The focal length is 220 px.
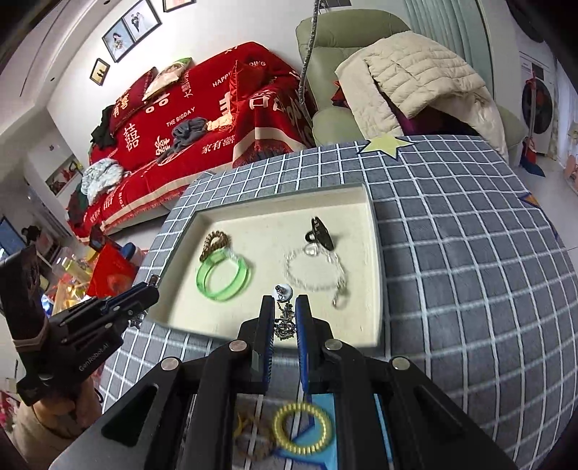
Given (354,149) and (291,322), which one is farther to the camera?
(354,149)

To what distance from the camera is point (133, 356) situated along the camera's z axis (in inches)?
10.21

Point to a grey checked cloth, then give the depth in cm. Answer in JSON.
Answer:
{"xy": [469, 253], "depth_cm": 19.4}

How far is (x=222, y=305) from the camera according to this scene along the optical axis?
26.9cm

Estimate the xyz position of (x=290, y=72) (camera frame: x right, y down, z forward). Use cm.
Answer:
(5.1, -118.3, 116.7)

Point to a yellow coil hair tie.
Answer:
[301, 428]

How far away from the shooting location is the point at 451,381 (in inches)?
5.02

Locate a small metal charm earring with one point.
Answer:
(284, 317)

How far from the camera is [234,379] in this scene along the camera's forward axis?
0.06 metres

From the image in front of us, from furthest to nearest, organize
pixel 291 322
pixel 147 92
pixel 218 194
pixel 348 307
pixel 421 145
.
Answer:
1. pixel 147 92
2. pixel 218 194
3. pixel 421 145
4. pixel 348 307
5. pixel 291 322

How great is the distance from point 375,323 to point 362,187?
183 millimetres

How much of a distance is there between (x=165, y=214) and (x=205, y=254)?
4.657 ft

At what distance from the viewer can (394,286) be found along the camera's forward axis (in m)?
0.21

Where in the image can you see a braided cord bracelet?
(249, 434)

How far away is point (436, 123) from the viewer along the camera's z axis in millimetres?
479

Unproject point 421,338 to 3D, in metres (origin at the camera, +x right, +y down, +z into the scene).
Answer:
(0.131, 0.086, 0.167)

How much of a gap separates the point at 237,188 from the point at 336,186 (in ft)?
0.76

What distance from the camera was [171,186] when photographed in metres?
1.20

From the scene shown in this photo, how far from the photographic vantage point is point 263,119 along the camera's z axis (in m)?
0.83

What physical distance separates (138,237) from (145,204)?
1.426ft

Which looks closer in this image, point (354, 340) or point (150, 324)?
point (354, 340)
